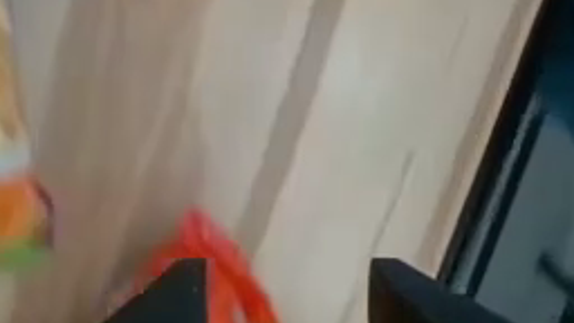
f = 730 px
Prompt: The surface at (422, 1) to the surface at (276, 95), how far?
Response: 3.1 in

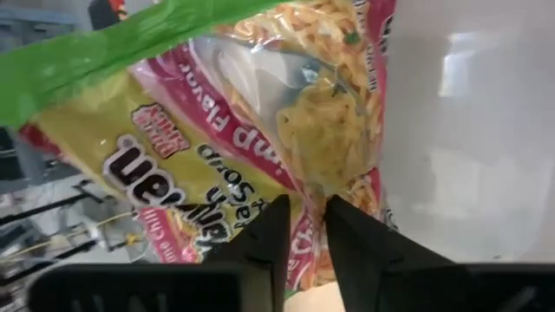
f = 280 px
Prompt: The surface at (481, 211) to the surface at (461, 203), how far?
Response: 0.4 in

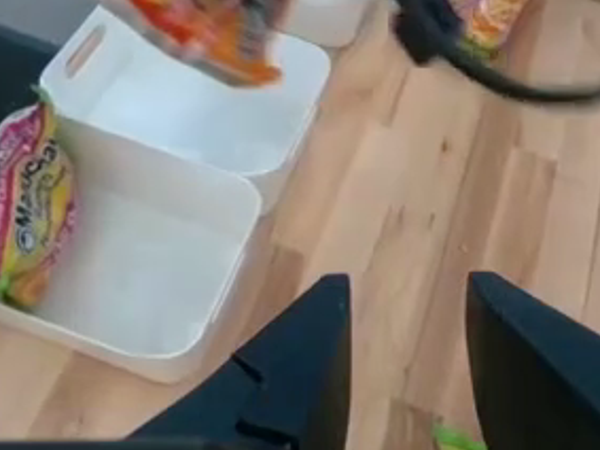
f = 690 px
Prompt: The surface at (280, 383) to the surface at (13, 347), how far?
Response: 18.9 in

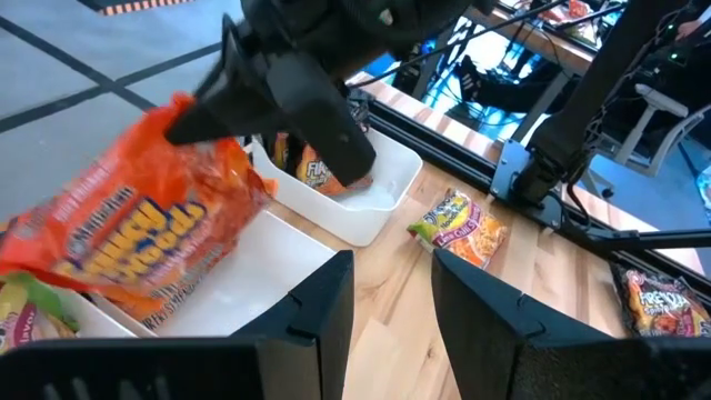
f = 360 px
Prompt: The surface at (282, 200) to the surface at (158, 80), how far?
Response: 75.9 in

